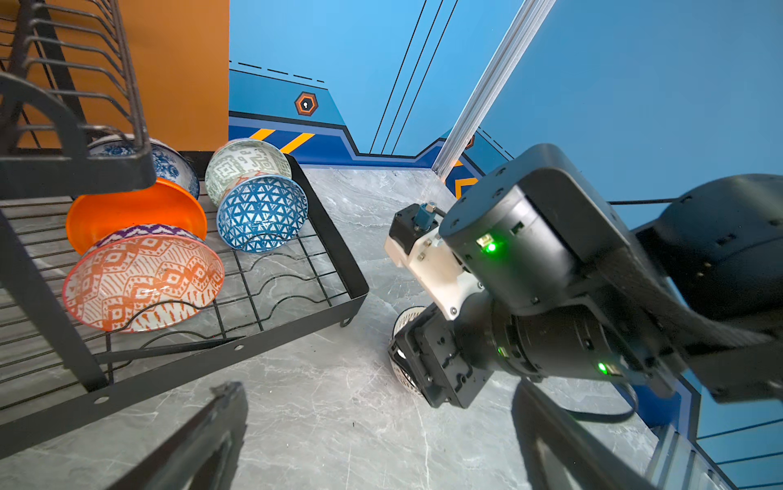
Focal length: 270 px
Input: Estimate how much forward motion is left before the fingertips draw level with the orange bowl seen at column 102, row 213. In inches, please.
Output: ~7.7 inches
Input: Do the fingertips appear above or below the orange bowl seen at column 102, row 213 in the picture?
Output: Below
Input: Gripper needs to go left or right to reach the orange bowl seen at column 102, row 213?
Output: Left
